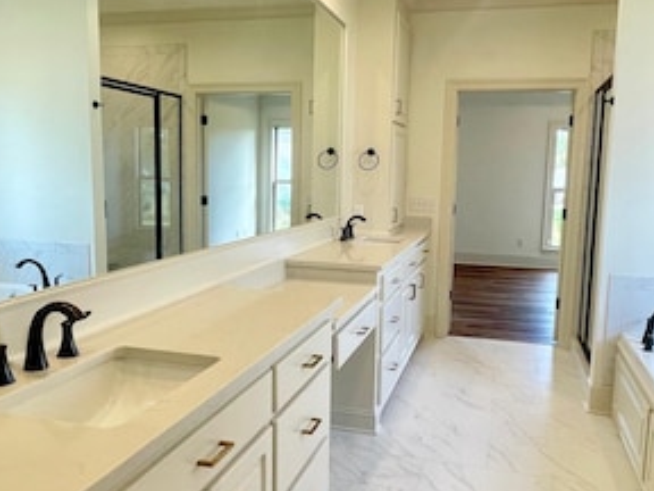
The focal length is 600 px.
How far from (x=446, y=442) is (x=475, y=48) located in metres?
3.02

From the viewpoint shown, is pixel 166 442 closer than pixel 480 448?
Yes

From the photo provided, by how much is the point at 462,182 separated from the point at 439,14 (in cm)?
410

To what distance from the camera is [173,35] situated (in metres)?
2.37

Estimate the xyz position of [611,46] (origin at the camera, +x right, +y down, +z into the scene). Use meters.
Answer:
(2.11, -1.45, 4.27)

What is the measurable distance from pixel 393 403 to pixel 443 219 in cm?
179

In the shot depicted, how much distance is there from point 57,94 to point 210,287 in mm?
955

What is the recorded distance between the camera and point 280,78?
3.17 m

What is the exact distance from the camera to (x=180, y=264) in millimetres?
2254

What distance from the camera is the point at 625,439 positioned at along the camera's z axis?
117 inches

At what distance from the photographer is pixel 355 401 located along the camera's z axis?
3158mm

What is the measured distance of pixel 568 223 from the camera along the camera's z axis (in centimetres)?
448

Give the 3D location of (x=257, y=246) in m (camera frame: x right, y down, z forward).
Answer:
(-0.32, 0.01, 2.90)

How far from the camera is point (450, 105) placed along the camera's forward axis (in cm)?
470

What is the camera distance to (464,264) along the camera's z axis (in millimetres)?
8475

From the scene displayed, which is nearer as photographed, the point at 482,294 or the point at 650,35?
the point at 650,35

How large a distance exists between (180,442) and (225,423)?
0.65 feet

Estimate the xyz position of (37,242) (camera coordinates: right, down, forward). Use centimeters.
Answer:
(-76, -1, 164)

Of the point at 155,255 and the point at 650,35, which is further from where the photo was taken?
the point at 650,35

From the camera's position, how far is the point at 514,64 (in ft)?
14.8

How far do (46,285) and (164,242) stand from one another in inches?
23.4

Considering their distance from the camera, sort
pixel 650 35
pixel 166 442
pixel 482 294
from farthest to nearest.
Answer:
1. pixel 482 294
2. pixel 650 35
3. pixel 166 442

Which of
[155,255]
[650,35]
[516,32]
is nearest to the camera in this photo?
[155,255]
